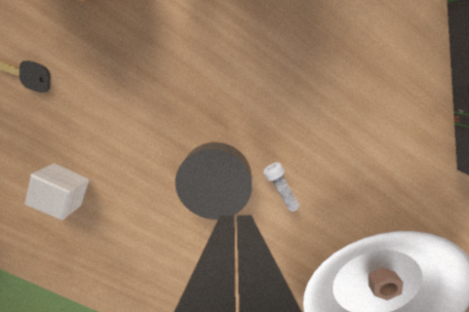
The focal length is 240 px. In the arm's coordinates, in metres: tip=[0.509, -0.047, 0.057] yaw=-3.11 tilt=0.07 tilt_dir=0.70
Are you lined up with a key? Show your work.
Key: at (28, 74)
Where the gripper would land: (239, 173)
Gap right in the image ≈ -0.156 m
Gap up in the image ≈ 0.072 m
Image right, in the arm's axes = (cos(yaw), sin(yaw)) = (cos(-3.11), sin(-3.11)) = (-1.000, -0.032)
Image up, in the arm's axes = (-sin(yaw), cos(yaw)) = (0.032, -1.000)
Move = gap right * image right + gap up * image up = -0.156 * (-1.000, -0.032) + 0.072 * (0.032, -1.000) = (0.158, -0.067) m
Goal = tip + move = (0.509, -0.047) + (0.158, -0.067) = (0.667, -0.114) m
Distance to move = sqrt(0.158^2 + (-0.067)^2) = 0.172 m
Lined up (within 0.02 m)? 0.172 >= 0.02, so no
